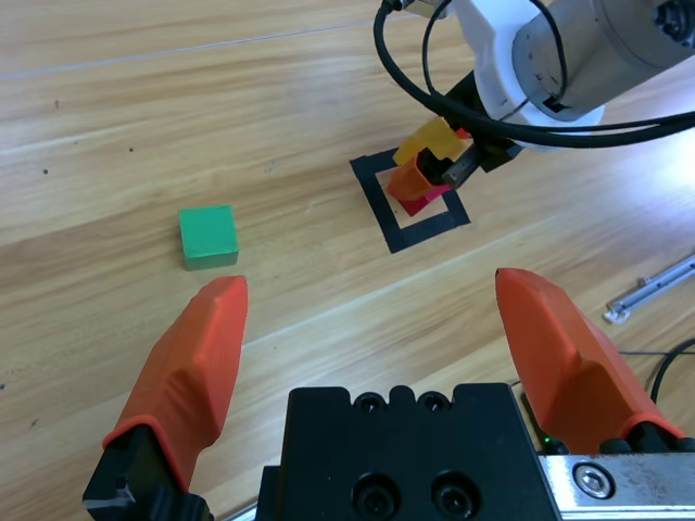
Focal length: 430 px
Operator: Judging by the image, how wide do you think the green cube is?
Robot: 1.5 inches
